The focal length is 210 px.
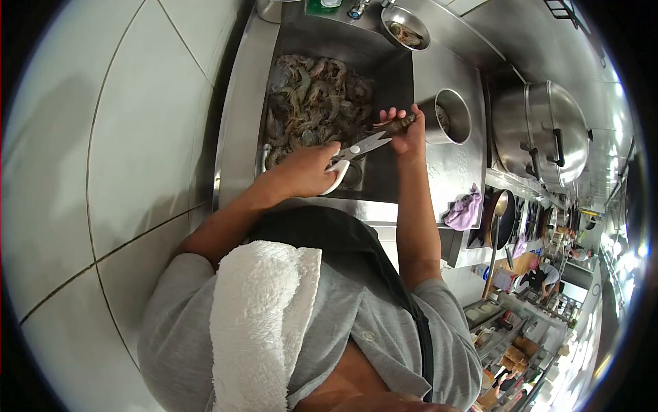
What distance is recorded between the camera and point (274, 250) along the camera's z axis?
0.180 metres

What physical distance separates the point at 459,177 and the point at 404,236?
401mm

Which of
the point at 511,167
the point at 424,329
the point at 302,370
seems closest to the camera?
the point at 302,370

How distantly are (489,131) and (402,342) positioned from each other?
825 millimetres

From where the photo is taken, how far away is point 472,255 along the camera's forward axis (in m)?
0.774

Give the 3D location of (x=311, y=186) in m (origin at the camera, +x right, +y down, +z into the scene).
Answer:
(-0.013, -0.032, 0.322)

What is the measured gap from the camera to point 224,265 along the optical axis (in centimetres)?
16.1

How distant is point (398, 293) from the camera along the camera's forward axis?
0.226 meters

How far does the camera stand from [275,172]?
0.307 meters

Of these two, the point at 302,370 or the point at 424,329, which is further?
the point at 424,329

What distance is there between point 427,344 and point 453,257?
0.760 m

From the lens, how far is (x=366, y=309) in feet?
0.634

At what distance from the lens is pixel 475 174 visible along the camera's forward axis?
603 mm

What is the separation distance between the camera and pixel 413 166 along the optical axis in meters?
0.363

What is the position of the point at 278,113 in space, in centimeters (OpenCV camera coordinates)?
(-14.4, -32.4, 67.0)

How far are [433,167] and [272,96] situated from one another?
57.8 cm

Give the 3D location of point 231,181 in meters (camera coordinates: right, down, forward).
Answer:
(-0.192, -0.057, 0.426)

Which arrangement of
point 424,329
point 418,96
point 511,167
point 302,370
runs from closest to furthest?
point 302,370 → point 424,329 → point 418,96 → point 511,167

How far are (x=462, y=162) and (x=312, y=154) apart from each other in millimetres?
560

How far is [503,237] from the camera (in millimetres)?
734

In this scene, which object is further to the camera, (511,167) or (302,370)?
(511,167)

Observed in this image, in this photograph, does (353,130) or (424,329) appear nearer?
(424,329)

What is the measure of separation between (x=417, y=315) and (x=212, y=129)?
588mm
